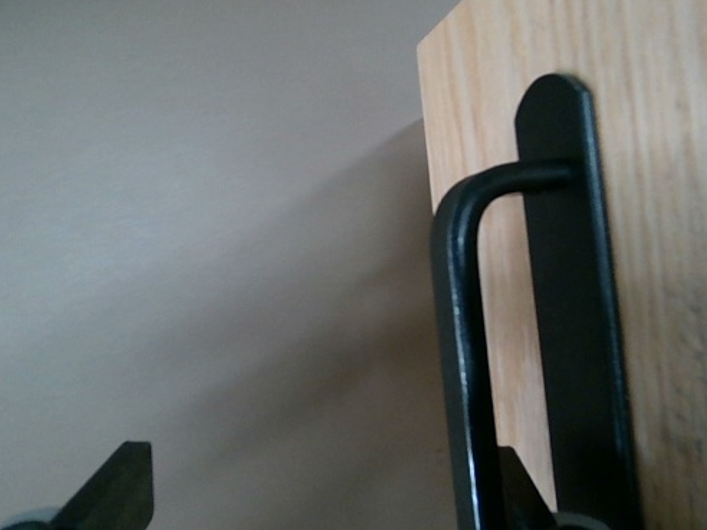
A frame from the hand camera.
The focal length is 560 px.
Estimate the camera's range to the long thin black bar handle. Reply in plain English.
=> 12.3 centimetres, roughly.
